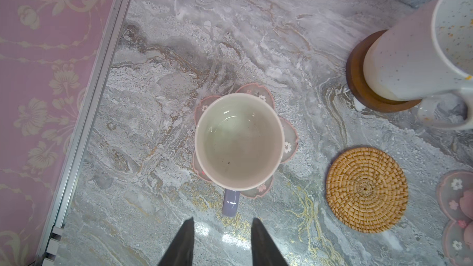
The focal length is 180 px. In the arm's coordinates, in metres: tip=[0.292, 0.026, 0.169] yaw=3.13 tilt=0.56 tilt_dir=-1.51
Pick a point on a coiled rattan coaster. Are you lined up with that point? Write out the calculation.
Coiled rattan coaster: pixel (366, 185)
Going straight down, the gripper lands at: (226, 176)
Offset right in the picture ≈ 0.193 m
Offset up in the picture ≈ -0.011 m
Picture right, in the arm's axes = (cos(yaw), sin(yaw)) = (cos(3.13), sin(3.13)) = (-1.000, 0.012)
Picture up, in the arm's axes = (-sin(yaw), cos(yaw)) = (-0.012, -1.000)
Move = offset right * picture right + offset up * picture up = 0.193 * (-1.000, 0.012) + (-0.011) * (-0.012, -1.000) = (-0.193, 0.013) m
Target = tip + move = (0.292, 0.026) + (-0.193, 0.013) = (0.099, 0.039) m
Length of the move = sqrt((-0.193)^2 + 0.013^2) = 0.193 m
Lined up (within 0.02 m)? 0.193 >= 0.02, so no
